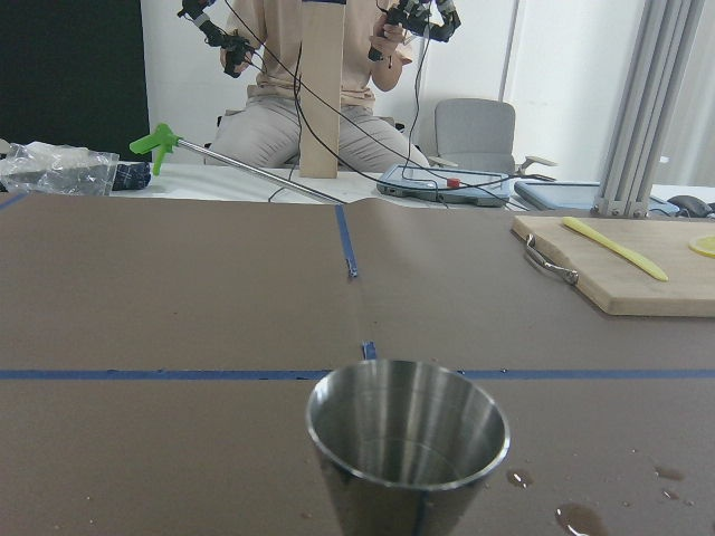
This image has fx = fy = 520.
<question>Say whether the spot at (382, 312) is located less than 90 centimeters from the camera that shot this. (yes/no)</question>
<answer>yes</answer>
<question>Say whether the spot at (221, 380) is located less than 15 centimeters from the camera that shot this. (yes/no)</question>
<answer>no</answer>
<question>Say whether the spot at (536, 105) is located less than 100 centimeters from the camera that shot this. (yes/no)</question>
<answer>no</answer>
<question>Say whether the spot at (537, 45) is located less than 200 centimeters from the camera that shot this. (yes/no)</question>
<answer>no</answer>
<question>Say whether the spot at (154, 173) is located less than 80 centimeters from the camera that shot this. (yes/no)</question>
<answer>no</answer>
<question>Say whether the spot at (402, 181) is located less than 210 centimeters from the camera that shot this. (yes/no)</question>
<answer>yes</answer>
